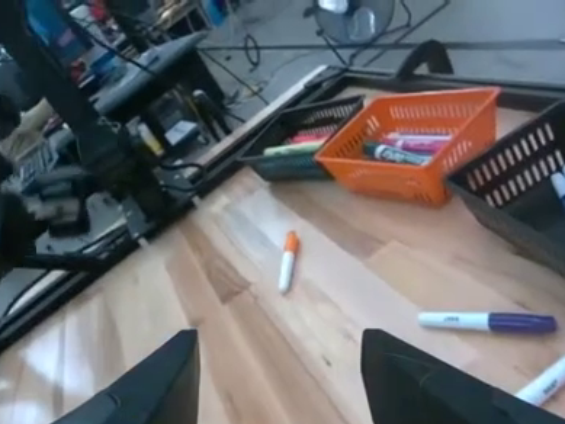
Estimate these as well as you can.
Query: If the purple-capped marker at (x=490, y=321) tows the orange-capped marker at (x=289, y=253) behind it, which way is the pair heading in the image, left or right?
1) left 2) right
Result: 2)
Query: Suppose something hits the purple-capped marker at (x=490, y=321) on the side opposite the orange-capped marker at (x=289, y=253). Does the purple-capped marker at (x=490, y=321) move right or left in the image?
1) right 2) left
Result: 2)
